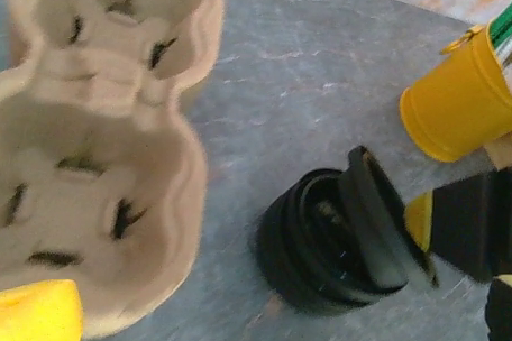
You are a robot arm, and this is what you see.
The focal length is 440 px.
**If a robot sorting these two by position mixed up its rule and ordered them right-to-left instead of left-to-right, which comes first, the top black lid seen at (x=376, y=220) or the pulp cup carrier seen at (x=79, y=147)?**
The top black lid

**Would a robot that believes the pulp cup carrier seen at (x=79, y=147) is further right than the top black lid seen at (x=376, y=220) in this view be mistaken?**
Yes

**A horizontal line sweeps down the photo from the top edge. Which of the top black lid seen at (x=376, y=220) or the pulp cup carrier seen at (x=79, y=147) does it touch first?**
The pulp cup carrier

